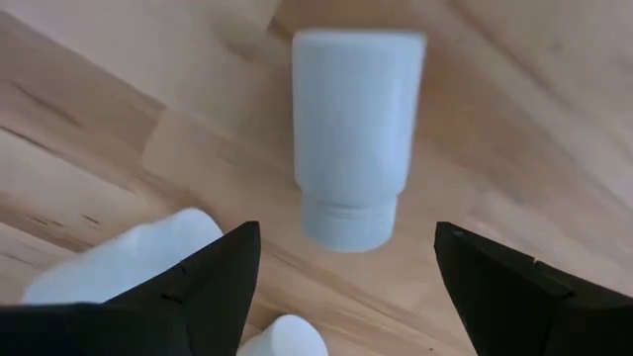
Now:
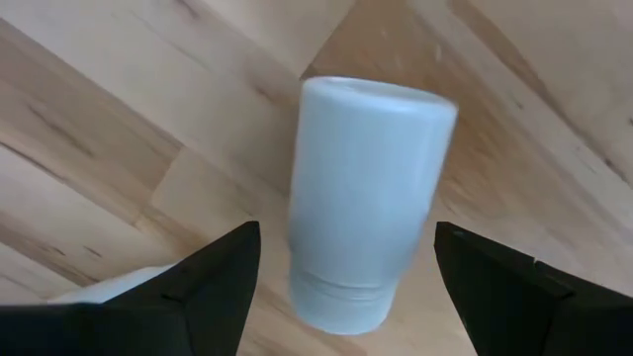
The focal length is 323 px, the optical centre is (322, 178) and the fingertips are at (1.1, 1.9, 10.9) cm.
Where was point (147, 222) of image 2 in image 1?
[140, 183]
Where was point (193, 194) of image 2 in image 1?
[180, 152]
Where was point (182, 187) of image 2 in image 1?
[169, 146]
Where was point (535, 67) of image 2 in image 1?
[473, 7]
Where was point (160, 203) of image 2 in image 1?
[149, 164]
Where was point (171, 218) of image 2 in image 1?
[162, 177]
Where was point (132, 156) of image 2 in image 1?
[117, 122]
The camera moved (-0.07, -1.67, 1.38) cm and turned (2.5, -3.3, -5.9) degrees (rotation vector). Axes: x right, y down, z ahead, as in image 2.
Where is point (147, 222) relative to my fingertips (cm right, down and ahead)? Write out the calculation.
Same point in image 1: (140, 183)
Lens distortion: small
Corrected for the turn = (140, 183) rotated by (-2.5, 3.3, 5.9) degrees = (163, 179)
Disparity in y = 179 - 222 = -43 px
Pixels from centre = 179 - 178 = 1 px
Depth = (focal length * move down - pixels from centre * move ahead) / disparity = (323 * (-1.67) - 1 * 1.38) / (-43) = (-539.41 - 1.38) / (-43) = -540.79 / (-43) = 12.6 cm
Right of the camera = (x - centre x) * depth / focal length = (147 - 322) * 12.6 / 323 = -6.8 cm
Down from the camera = (y - centre y) * depth / focal length = (222 - 178) * 12.6 / 323 = 1.7 cm
From the fingertips = (right, down, depth) - fingertips = (-6.8, 1.7, 12.6) - (1.1, 1.9, 10.9) = (-7.9, -0.2, 1.7) cm
Would the fingertips close on that exact spot? no
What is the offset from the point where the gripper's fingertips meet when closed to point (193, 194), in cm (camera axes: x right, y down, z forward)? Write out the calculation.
Same point in image 1: (180, 152)
Lens distortion: small
Corrected for the turn = (180, 152) rotated by (-2.5, 3.3, 5.9) degrees = (205, 153)
Disparity in y = 153 - 194 = -41 px
Pixels from centre = 153 - 178 = -25 px
Depth = (focal length * move down - pixels from centre * move ahead) / disparity = (323 * (-1.67) - (-25) * 1.38) / (-41) = (-539.41 - (-34.5)) / (-41) = -504.91 / (-41) = 12.3 cm
Right of the camera = (x - centre x) * depth / focal length = (193 - 322) * 12.3 / 323 = -4.9 cm
Down from the camera = (y - centre y) * depth / focal length = (194 - 178) * 12.3 / 323 = 0.6 cm
From the fingertips = (right, down, depth) - fingertips = (-4.9, 0.6, 12.3) - (1.1, 1.9, 10.9) = (-6.0, -1.3, 1.4) cm
Would the fingertips close on that exact spot? no
